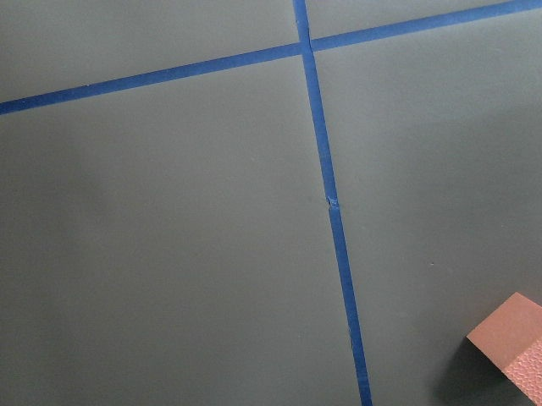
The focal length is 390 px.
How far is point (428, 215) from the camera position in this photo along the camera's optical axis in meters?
0.34

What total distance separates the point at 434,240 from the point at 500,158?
8.9 centimetres

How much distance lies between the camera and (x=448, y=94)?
13.01 inches

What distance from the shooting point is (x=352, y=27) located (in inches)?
12.82

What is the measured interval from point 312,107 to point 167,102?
0.404 feet

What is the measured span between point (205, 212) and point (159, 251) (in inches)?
2.14

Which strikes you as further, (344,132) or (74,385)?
(74,385)

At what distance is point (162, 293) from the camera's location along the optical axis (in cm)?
35.6

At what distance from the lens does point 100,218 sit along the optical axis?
0.35 m

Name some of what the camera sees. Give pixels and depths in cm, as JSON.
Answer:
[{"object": "orange block", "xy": [511, 338], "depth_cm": 31.2}]

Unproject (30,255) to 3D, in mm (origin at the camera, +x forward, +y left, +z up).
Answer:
(354, 217, -46)

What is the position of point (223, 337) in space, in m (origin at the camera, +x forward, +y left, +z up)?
(0.359, 0.044, -0.120)

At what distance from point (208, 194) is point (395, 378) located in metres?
0.24

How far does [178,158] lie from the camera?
34.1 centimetres

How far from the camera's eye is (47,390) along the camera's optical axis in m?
0.37

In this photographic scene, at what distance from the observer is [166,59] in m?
0.33

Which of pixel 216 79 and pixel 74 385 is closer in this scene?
pixel 216 79
